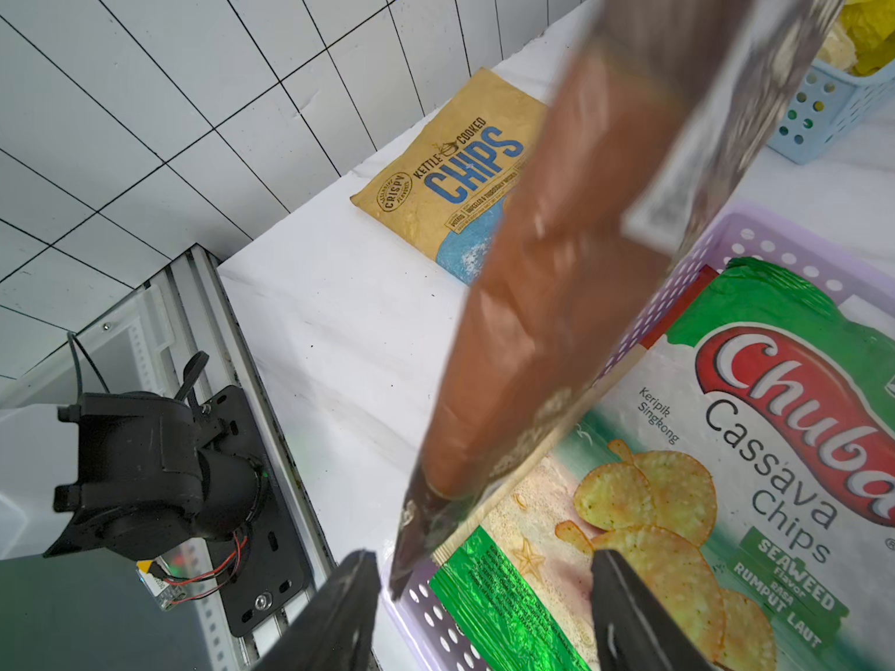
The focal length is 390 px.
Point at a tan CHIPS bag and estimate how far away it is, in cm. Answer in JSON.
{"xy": [441, 190], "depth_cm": 40.1}
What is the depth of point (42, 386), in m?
0.447
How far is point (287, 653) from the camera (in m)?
0.062
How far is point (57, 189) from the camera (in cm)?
37.3
